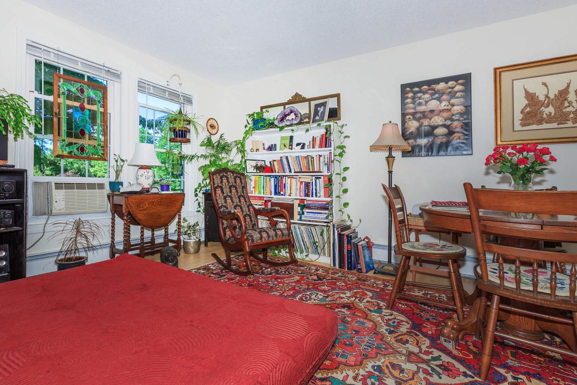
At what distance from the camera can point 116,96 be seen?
3.32 meters

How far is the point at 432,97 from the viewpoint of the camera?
120 inches

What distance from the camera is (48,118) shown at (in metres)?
2.80

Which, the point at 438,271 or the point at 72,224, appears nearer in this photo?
the point at 438,271

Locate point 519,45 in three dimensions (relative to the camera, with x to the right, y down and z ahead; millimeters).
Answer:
(2201, -1400, 2680)

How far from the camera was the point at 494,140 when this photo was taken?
9.13 feet

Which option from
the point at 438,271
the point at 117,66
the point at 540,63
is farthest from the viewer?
the point at 117,66

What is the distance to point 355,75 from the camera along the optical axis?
352cm

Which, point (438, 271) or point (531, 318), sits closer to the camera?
point (531, 318)

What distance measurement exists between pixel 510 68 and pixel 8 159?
4.69m

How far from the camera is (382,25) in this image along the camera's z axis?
2.82 metres

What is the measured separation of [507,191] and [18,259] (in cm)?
317

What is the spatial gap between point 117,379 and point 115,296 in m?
0.50

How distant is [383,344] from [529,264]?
131cm

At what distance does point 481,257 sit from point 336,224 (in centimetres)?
200

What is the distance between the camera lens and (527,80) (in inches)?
104

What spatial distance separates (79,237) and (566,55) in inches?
194

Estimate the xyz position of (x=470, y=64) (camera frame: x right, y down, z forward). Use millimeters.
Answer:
(1870, -1313, 2883)

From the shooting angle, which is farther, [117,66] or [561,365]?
[117,66]

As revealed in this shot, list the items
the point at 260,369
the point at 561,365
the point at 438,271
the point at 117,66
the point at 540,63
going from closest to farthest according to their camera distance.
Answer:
the point at 260,369 → the point at 561,365 → the point at 438,271 → the point at 540,63 → the point at 117,66

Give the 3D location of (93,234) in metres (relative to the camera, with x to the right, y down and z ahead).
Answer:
(-2.08, 0.45, 3.00)

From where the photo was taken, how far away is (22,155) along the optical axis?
2582 millimetres

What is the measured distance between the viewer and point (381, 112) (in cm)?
335
